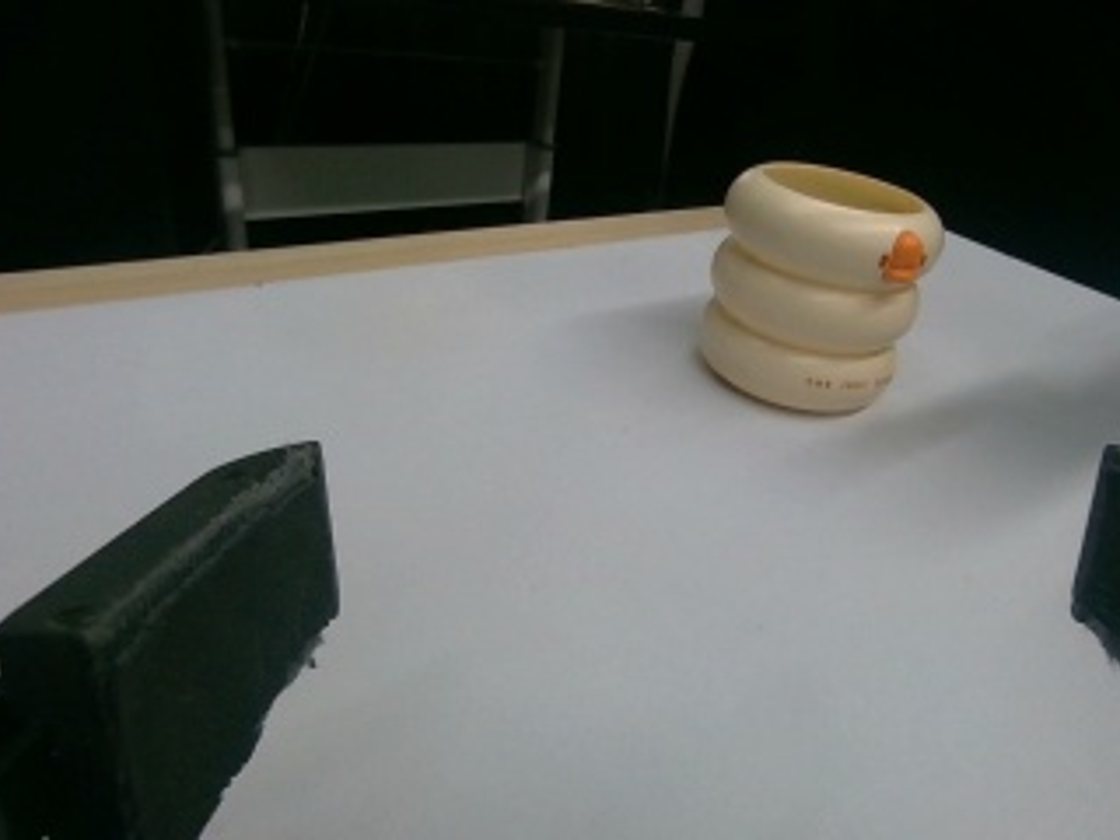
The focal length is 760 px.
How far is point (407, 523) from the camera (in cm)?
26.0
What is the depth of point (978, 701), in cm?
23.6
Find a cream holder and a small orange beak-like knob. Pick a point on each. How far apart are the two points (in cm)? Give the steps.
Cream holder: pixel (824, 253), depth ≈ 32.6 cm
Small orange beak-like knob: pixel (901, 264), depth ≈ 32.4 cm
Gap in the image plane ≈ 3.3 cm
Depth gap = 32.6 − 32.4 = 0.2 cm
Distance = √(gap in the image plane² + depth gap²) = √(3.3² + 0.2²) = 3.3 cm
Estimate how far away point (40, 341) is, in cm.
31.4
